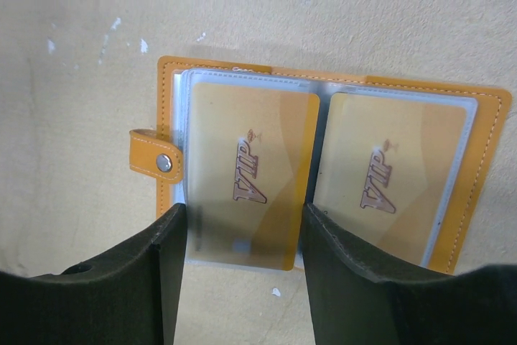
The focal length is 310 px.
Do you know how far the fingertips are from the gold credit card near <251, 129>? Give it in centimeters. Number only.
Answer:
3.9
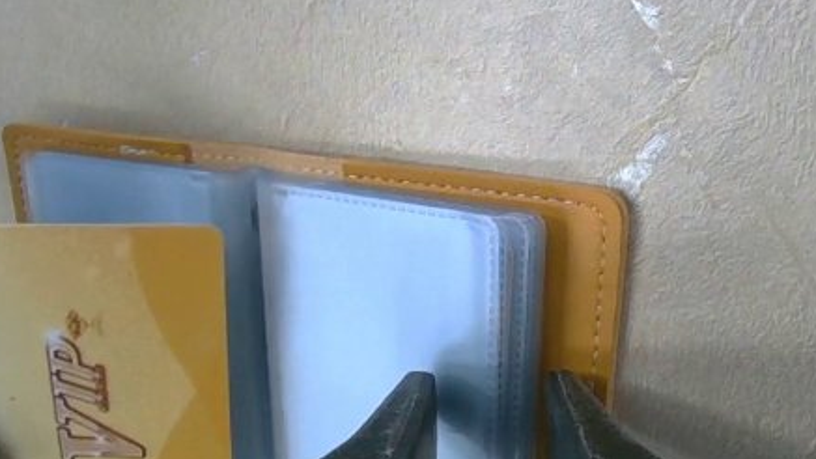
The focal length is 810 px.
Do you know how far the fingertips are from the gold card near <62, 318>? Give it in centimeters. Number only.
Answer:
7.9
